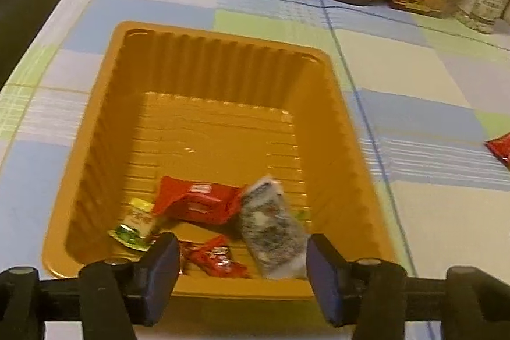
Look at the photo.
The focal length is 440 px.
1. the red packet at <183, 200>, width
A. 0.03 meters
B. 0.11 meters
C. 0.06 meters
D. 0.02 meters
A
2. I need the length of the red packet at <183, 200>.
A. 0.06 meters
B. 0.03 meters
A
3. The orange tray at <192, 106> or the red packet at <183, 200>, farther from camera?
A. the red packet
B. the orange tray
B
